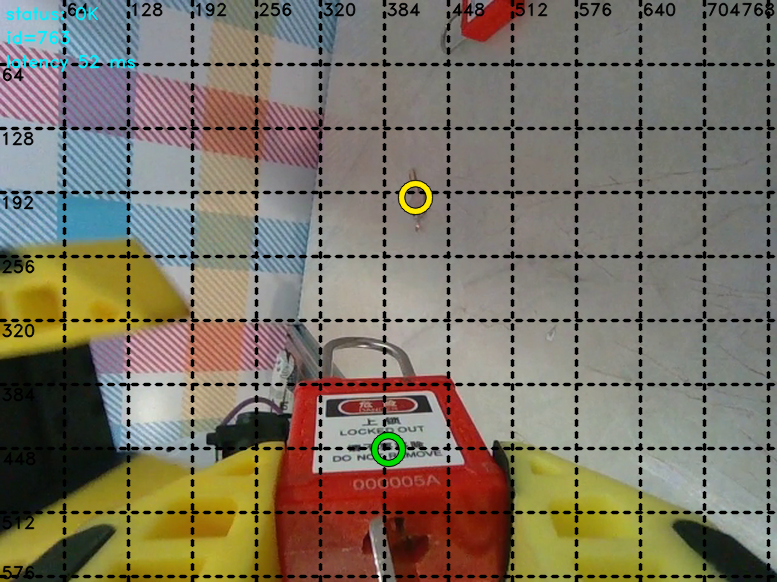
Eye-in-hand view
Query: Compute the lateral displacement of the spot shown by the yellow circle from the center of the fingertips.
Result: Roughly 3 cm right for the spot shown by the yellow circle.
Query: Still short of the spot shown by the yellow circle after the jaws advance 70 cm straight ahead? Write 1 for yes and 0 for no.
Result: 0
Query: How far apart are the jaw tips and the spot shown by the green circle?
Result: About 1 cm from the spot shown by the green circle.
